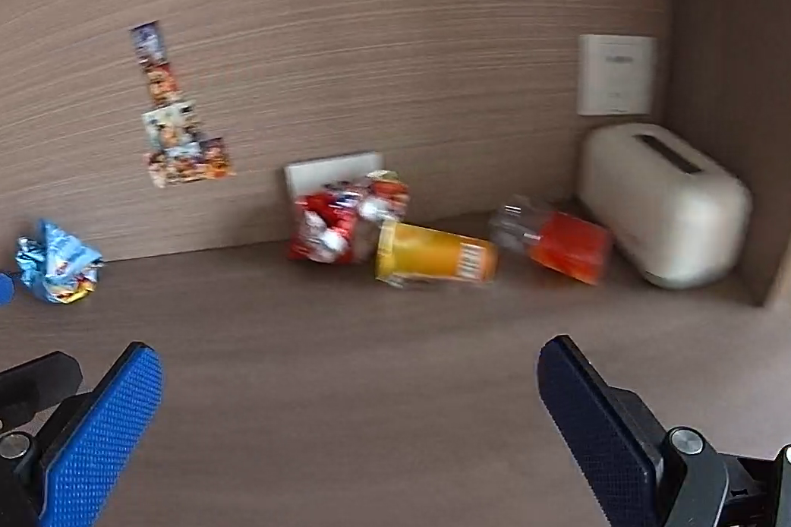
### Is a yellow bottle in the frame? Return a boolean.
True

